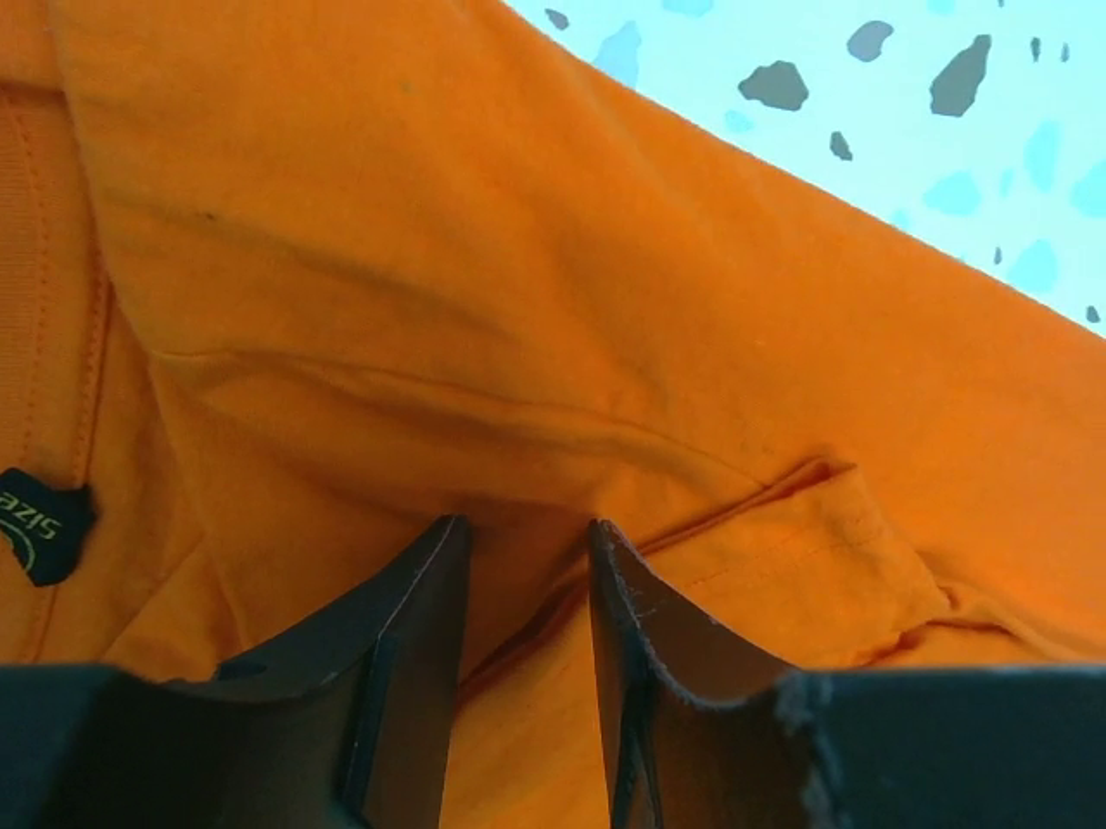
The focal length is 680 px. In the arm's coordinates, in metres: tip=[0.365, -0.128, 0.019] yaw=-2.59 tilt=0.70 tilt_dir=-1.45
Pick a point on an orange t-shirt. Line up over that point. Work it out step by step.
Orange t-shirt: pixel (358, 272)
Spot straight below the gripper: (526, 531)
Offset right in the image ≈ -0.034 m
Offset up in the image ≈ 0.056 m
Image right, in the arm's axes = (cos(yaw), sin(yaw)) = (cos(-2.59), sin(-2.59)) = (-0.852, -0.524)
Image up, in the arm's axes = (-sin(yaw), cos(yaw)) = (0.524, -0.852)
Move = offset right * image right + offset up * image up = -0.034 * (-0.852, -0.524) + 0.056 * (0.524, -0.852) = (0.058, -0.030) m
New position = tip + move = (0.365, -0.128) + (0.058, -0.030) = (0.423, -0.158) m
Distance to move = sqrt(0.058^2 + (-0.030)^2) = 0.065 m
Lined up before moving (within 0.02 m)? 0.065 >= 0.02, so no
